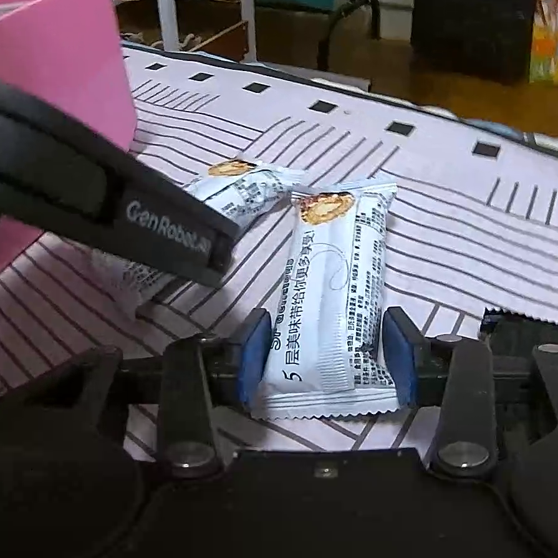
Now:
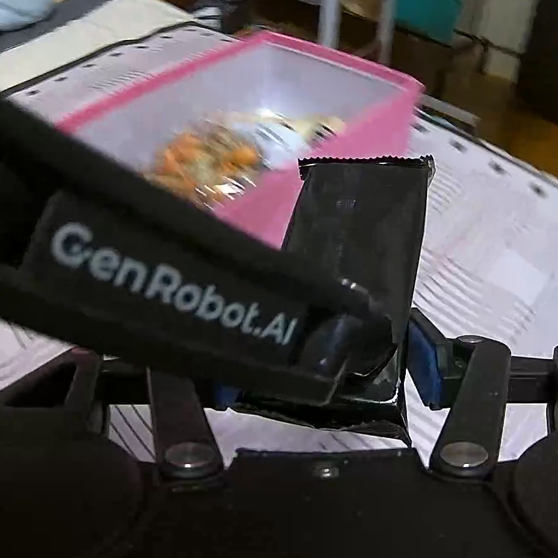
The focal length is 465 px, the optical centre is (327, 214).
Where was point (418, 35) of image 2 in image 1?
[294, 7]
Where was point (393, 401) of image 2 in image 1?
on the gripper
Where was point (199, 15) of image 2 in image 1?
hidden
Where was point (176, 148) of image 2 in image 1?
out of view
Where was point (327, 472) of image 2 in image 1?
on the gripper
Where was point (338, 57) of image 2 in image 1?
out of view
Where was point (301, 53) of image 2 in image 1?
out of view
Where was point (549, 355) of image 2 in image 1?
hidden
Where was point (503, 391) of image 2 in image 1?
on the gripper
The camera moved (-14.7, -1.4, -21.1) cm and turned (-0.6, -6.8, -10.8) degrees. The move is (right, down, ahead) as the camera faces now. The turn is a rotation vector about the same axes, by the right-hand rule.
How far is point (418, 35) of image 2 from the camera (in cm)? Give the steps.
In image 1: (294, 7)
Lens distortion: too large to triangulate
Depth ≈ 149.2 cm
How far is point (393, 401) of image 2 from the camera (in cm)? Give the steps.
In image 1: it moves with the camera, so can't triangulate
Depth ≈ 11.8 cm
